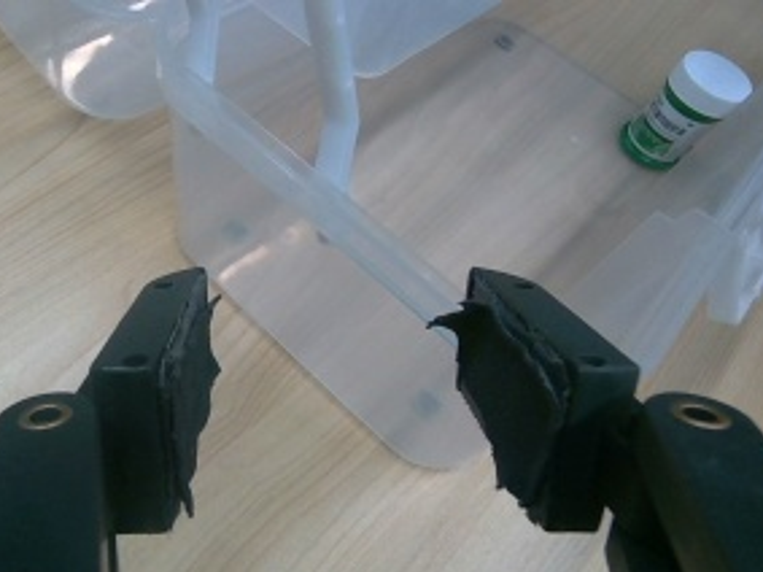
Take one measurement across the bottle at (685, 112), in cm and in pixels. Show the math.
Physical span ~ 3.1 cm
Endpoints: (664, 91), (704, 132)
Span in the image = sqrt((704 - 664)**2 + (132 - 91)**2) = 57 px
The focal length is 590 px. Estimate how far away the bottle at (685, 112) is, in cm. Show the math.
Depth = focal length * physical span / span in the image = 590 * 3.1 / 57 = 32.1 cm
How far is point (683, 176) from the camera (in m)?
0.357
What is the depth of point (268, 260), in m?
0.245
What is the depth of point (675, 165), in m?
0.361
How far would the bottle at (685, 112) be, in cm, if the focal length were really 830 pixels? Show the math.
Depth = focal length * physical span / span in the image = 830 * 3.1 / 57 = 45.1 cm
